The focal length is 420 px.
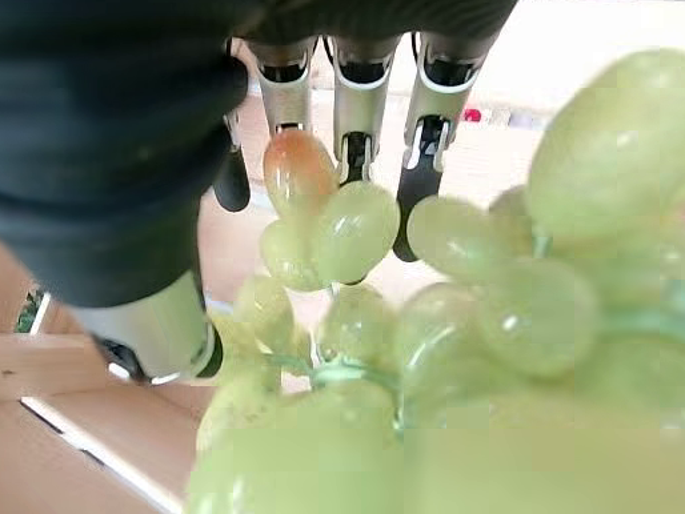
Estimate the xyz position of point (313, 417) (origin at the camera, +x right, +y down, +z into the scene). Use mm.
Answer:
(-5, 30, 78)

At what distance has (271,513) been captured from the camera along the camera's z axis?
7.0 centimetres

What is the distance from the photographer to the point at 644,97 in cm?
7.5

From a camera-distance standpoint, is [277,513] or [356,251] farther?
[356,251]

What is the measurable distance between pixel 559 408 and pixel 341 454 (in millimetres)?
35

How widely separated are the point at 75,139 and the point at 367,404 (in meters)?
0.064

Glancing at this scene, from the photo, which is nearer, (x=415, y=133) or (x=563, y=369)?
(x=563, y=369)

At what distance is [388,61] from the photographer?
0.120 m

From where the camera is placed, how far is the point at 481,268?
0.084m

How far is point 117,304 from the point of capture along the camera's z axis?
6.5 centimetres

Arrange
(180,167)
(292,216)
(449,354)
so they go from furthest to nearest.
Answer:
(292,216) → (449,354) → (180,167)

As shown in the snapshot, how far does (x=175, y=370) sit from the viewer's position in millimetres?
83

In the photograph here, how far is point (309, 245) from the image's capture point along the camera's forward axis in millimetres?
111

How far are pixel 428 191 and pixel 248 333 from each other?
75mm

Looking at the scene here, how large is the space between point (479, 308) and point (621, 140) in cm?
3.6

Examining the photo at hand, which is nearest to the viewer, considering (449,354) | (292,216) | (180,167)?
(180,167)

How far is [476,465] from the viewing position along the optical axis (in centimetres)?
6.7

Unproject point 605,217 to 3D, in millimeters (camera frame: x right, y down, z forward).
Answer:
(47, -7, 82)

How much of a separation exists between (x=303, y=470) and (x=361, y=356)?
0.024 m

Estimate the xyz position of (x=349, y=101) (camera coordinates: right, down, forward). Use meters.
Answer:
(0.002, -0.046, 0.126)

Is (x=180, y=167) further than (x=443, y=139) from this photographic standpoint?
No

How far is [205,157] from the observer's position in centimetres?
5.9
